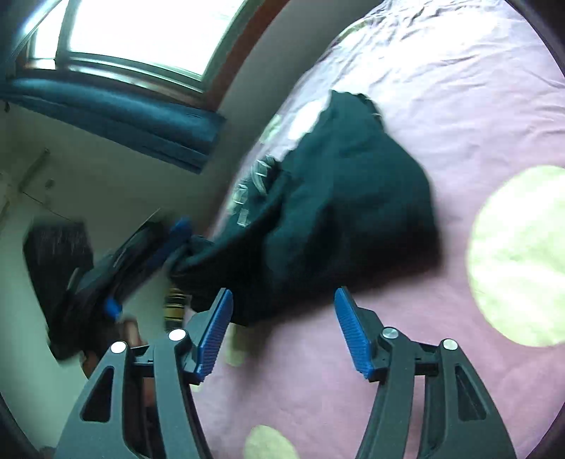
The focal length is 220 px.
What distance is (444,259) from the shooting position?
0.103m

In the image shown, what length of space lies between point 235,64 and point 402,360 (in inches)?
34.19

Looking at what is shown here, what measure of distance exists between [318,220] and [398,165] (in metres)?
0.079

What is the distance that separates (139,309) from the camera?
1.008 m

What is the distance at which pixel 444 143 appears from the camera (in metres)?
0.120

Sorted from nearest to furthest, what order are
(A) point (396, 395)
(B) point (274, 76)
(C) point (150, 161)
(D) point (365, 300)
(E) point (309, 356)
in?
1. (A) point (396, 395)
2. (D) point (365, 300)
3. (E) point (309, 356)
4. (B) point (274, 76)
5. (C) point (150, 161)

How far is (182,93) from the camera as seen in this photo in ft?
2.357

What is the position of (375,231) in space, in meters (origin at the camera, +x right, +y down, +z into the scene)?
(0.060, -0.004, 0.136)

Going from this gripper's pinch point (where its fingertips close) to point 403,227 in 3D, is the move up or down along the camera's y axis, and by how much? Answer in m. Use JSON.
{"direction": "up", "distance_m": 0.043}

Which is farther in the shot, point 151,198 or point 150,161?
point 151,198

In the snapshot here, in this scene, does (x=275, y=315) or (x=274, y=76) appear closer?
(x=275, y=315)

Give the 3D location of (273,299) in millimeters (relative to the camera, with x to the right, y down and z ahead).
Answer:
(-13, 68, 231)

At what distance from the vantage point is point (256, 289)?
0.244 m

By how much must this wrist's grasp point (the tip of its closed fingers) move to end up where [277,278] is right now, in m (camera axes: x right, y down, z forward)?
(-0.009, 0.005, 0.090)

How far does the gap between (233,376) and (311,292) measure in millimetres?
210

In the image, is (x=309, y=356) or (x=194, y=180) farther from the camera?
(x=194, y=180)

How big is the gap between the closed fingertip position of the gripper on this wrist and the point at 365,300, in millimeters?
61

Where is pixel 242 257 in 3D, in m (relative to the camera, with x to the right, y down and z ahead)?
(-0.048, 0.023, 0.240)

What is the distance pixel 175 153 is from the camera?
733 mm

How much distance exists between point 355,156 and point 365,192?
0.046 meters

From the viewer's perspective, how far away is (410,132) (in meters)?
0.155

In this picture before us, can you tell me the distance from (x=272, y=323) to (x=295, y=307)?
0.162 feet

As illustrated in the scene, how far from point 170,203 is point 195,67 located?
0.874 meters

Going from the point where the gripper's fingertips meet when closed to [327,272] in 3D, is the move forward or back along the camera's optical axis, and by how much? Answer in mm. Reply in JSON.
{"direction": "forward", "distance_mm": 51}

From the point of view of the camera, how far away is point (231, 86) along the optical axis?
2.150 feet

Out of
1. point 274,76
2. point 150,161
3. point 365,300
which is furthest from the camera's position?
point 150,161

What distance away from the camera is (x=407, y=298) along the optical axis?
0.118 metres
